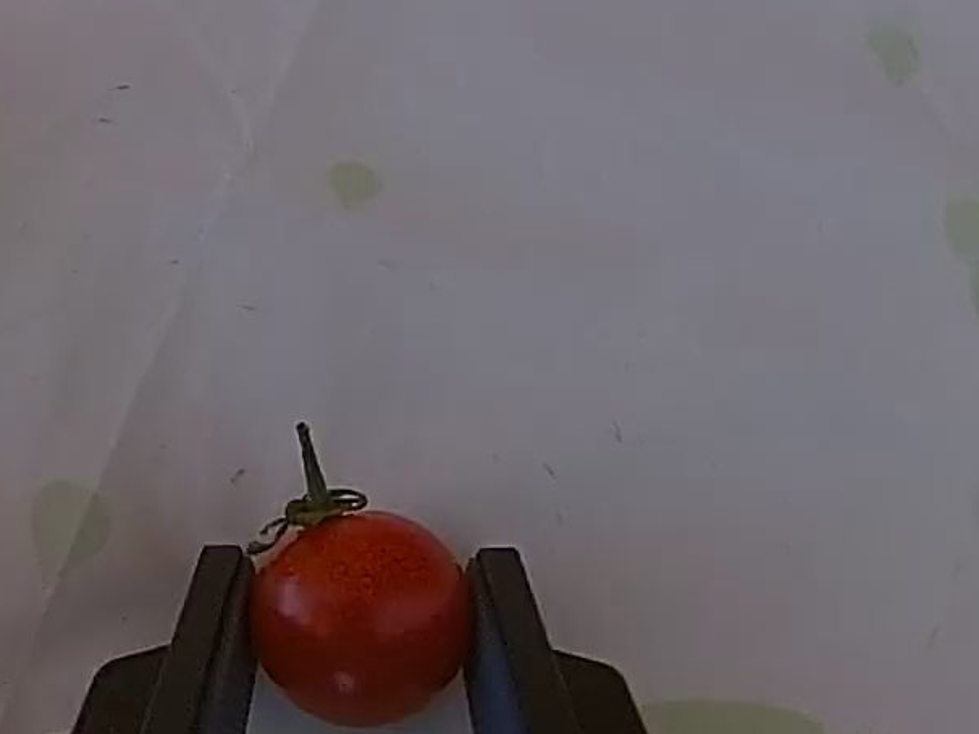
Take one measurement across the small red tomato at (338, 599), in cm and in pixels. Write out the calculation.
Physical span ~ 2.3 cm
Endpoints: (272, 679), (404, 520)
Apparent span = sqrt((404 - 272)**2 + (679 - 520)**2) = 207 px
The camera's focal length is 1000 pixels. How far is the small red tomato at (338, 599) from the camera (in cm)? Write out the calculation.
Distance = focal length * physical span / apparent span = 1000 * 2.3 / 207 = 11.1 cm
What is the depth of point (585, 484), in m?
0.128
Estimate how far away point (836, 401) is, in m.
0.133
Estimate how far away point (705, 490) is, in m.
0.128
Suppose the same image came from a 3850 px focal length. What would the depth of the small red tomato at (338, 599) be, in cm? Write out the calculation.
Distance = focal length * physical span / apparent span = 3850 * 2.3 / 207 = 42.8 cm
